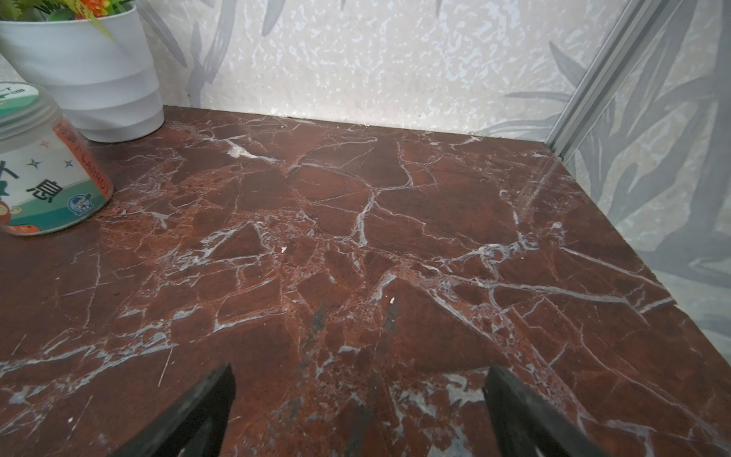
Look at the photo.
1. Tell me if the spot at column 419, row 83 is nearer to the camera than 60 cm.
yes
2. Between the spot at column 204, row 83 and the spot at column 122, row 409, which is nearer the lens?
the spot at column 122, row 409
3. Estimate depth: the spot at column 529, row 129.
42.9 cm
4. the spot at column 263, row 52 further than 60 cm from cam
no
